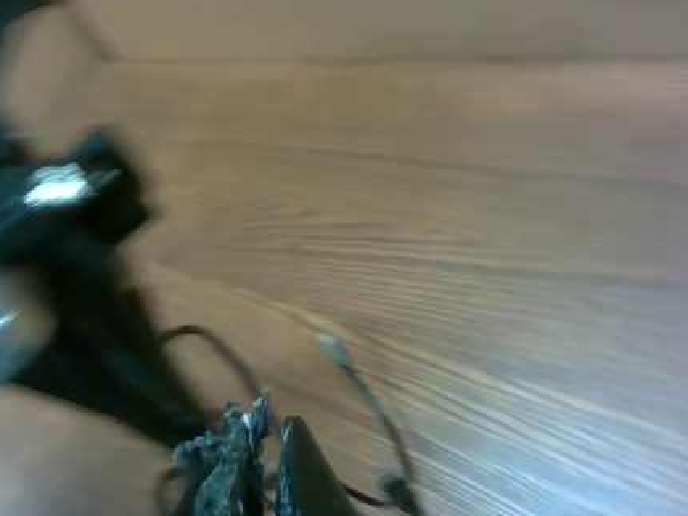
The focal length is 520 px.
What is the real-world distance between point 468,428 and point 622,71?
1.336 ft

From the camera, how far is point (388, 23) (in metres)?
0.666

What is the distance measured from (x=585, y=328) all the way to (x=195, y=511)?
1.462 feet

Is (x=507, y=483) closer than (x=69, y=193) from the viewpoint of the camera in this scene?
No

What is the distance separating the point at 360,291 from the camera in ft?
1.744

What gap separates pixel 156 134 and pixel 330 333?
0.481 meters

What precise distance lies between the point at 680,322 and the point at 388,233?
0.256 meters

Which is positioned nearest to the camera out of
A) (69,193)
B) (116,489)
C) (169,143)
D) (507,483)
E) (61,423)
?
(69,193)

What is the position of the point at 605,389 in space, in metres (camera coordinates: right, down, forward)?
(0.195, 0.100, 0.422)

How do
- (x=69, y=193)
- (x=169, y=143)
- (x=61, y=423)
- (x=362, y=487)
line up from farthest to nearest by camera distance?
(x=169, y=143) > (x=61, y=423) > (x=362, y=487) > (x=69, y=193)

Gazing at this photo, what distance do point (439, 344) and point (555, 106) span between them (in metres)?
0.293

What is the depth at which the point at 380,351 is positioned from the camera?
49.1cm

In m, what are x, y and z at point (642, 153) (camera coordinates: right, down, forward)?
(0.274, -0.097, 0.520)

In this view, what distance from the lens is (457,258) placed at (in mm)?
519

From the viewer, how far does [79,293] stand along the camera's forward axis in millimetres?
146

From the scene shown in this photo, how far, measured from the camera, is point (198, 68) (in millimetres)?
862

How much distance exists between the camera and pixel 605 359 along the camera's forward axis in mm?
433

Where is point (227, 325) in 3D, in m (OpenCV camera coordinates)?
(-0.128, 0.074, 0.559)

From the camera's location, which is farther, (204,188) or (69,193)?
(204,188)

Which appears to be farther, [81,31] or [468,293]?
[81,31]

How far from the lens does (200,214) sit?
2.186 feet

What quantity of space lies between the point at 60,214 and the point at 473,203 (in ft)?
1.497

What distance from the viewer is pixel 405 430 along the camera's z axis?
44.8 cm
